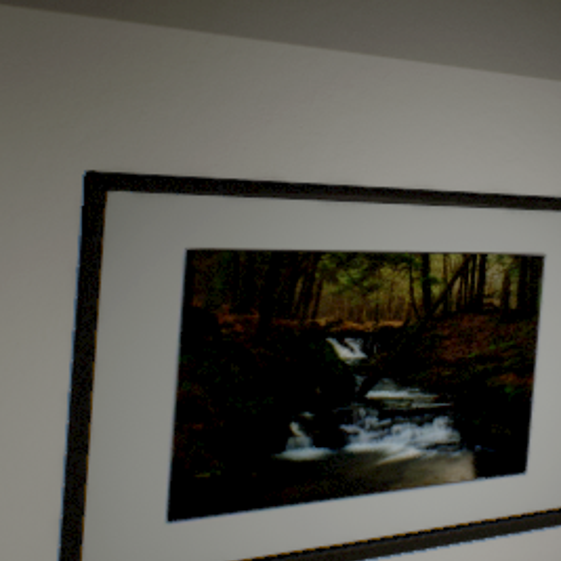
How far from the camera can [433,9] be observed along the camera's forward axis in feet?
4.94

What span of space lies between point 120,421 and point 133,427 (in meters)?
0.03

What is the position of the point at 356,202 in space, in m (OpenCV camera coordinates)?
(0.18, -0.19, 1.56)

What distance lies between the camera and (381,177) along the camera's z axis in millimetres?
1572

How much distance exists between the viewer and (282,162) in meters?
1.52

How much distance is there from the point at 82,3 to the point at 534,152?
110 cm

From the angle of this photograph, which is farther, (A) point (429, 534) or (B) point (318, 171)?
(A) point (429, 534)

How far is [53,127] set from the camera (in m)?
1.43

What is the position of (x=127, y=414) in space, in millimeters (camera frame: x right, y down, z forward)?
(-293, 262, 1573)

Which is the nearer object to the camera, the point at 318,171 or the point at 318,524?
the point at 318,171

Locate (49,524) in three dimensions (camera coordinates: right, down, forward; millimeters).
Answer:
(-435, 470, 1603)

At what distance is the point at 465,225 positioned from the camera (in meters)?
1.63

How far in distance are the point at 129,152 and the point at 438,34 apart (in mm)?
749

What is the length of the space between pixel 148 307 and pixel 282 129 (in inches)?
18.5

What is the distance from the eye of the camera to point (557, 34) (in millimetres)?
1575

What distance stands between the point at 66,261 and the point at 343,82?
69 centimetres

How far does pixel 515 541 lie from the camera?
1.86 m

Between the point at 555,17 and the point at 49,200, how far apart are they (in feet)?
4.13

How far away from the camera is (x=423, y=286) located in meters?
1.64

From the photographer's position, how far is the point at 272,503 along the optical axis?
1.68 m
